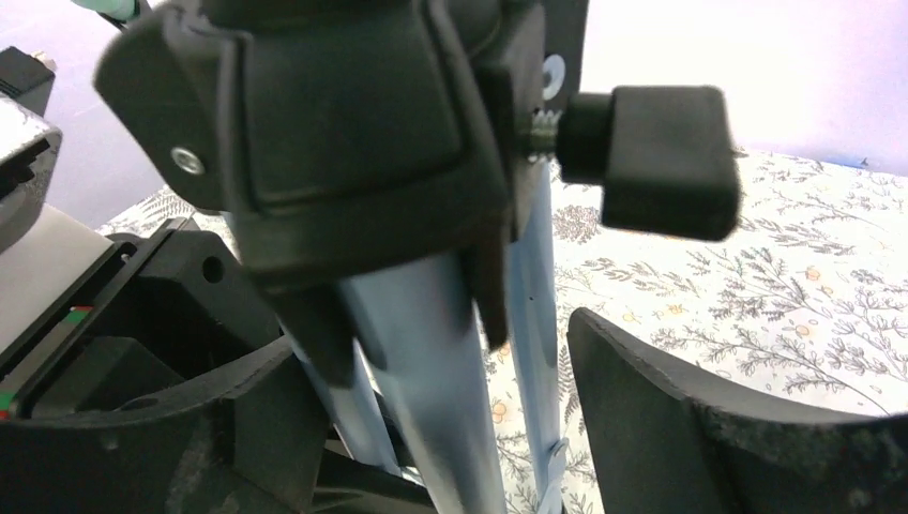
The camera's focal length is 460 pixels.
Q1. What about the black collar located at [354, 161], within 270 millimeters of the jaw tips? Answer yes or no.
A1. yes

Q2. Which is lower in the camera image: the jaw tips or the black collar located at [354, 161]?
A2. the jaw tips

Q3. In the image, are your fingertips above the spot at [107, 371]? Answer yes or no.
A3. yes

